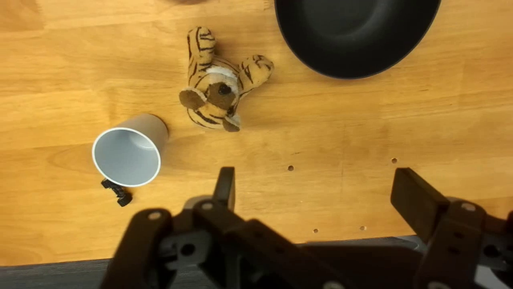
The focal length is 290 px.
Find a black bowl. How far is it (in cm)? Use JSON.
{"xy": [350, 36], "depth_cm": 36.8}
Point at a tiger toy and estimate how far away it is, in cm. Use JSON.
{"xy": [223, 81], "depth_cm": 28.6}
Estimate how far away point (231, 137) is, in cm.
42.6
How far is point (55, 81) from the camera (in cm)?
38.9
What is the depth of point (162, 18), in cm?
35.9
